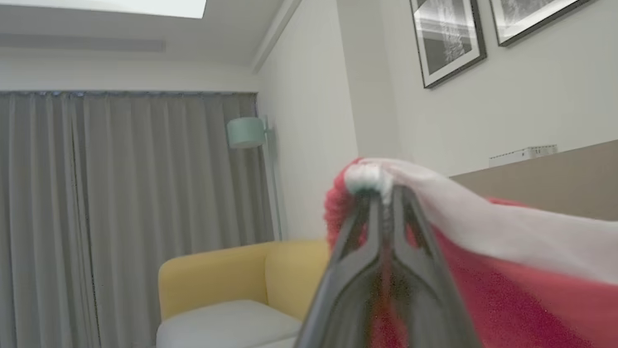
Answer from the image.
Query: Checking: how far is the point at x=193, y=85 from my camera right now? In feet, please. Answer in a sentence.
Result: Judging by eye, the point at x=193, y=85 is 13 feet from the camera.
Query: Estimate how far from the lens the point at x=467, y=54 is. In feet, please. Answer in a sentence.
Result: The point at x=467, y=54 lies at roughly 5 feet from the camera.
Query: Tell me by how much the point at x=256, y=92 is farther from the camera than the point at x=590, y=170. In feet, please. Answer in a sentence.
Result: From the viewpoint, the point at x=256, y=92 is farther than the point at x=590, y=170 by approximately 10 feet.
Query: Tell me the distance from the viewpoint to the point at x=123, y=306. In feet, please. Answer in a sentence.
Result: The distance from the camera to the point at x=123, y=306 is 11 feet.
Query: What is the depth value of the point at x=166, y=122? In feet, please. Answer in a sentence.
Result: In camera coordinates, the point at x=166, y=122 has a depth of 13 feet.
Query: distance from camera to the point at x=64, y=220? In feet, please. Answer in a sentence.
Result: The camera sees the point at x=64, y=220 at a depth of 11 feet.
